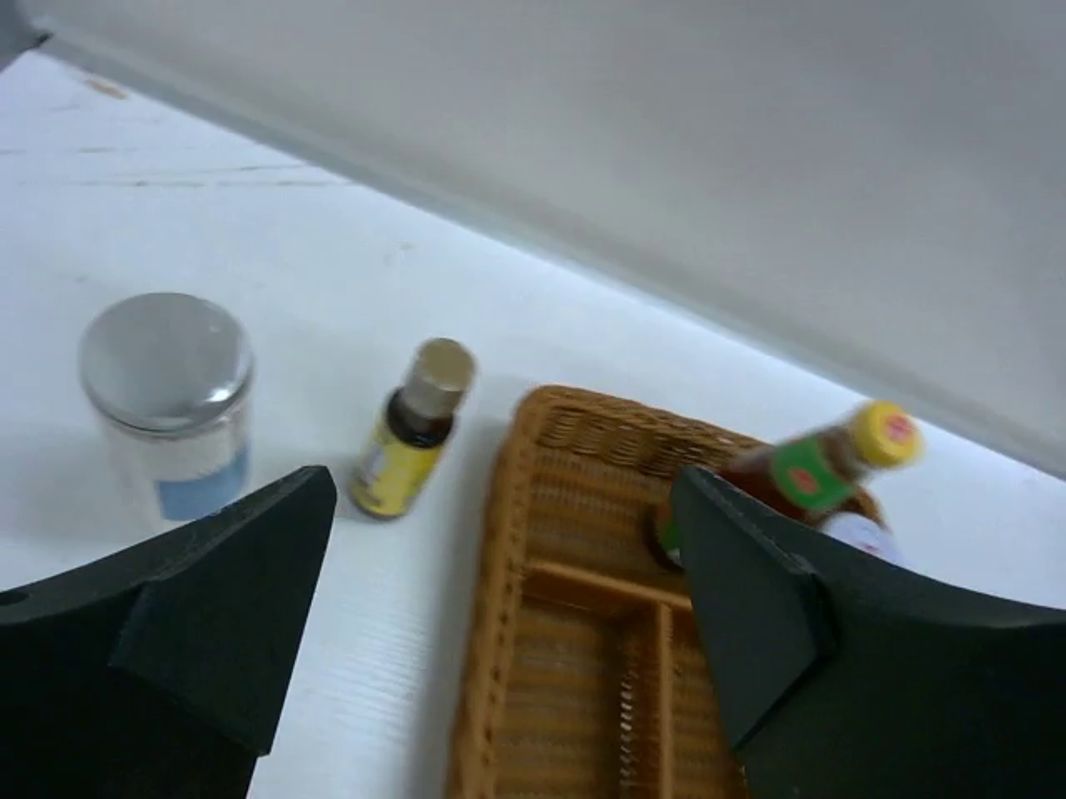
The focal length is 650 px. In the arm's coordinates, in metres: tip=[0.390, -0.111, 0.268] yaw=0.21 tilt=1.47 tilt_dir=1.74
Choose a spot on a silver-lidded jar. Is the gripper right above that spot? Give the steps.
Silver-lidded jar: at (164, 358)
Spot straight below the gripper: (327, 679)
Gap right in the image ≈ -0.096 m
Gap up in the image ≈ 0.082 m
Image right, in the arm's axes = (cos(yaw), sin(yaw)) = (cos(0.21), sin(0.21)) = (0.978, 0.208)
Image up, in the arm's axes = (-sin(yaw), cos(yaw)) = (-0.208, 0.978)
Move = gap right · image right + gap up · image up = -0.096 · (0.978, 0.208) + 0.082 · (-0.208, 0.978) = (-0.111, 0.060) m
Target = tip + move = (0.390, -0.111) + (-0.111, 0.060) = (0.279, -0.051) m
Distance to move = √((-0.111)² + 0.060²) = 0.126 m
Lined up (within 0.02 m)? 0.126 ≥ 0.02, so no
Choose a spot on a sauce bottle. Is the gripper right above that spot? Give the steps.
Sauce bottle: at (417, 423)
Spot straight below the gripper: (327, 679)
Gap right in the image ≈ 0.009 m
Gap up in the image ≈ 0.095 m
Image right, in the arm's axes = (cos(yaw), sin(yaw)) = (cos(0.21), sin(0.21)) = (0.978, 0.208)
Image up, in the arm's axes = (-sin(yaw), cos(yaw)) = (-0.208, 0.978)
Move = gap right · image right + gap up · image up = 0.009 · (0.978, 0.208) + 0.095 · (-0.208, 0.978) = (-0.011, 0.095) m
Target = tip + move = (0.390, -0.111) + (-0.011, 0.095) = (0.379, -0.016) m
Distance to move = √((-0.011)² + 0.095²) = 0.096 m
Lined up (within 0.02 m)? 0.096 ≥ 0.02, so no
